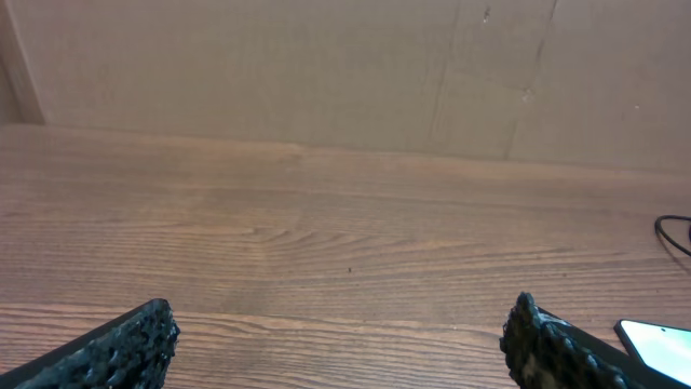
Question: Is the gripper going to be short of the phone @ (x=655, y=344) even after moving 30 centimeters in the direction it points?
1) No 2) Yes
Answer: 1

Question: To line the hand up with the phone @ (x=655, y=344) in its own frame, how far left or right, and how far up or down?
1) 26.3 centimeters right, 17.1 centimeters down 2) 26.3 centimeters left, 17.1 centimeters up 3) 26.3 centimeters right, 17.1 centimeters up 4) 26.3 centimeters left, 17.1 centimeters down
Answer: 1

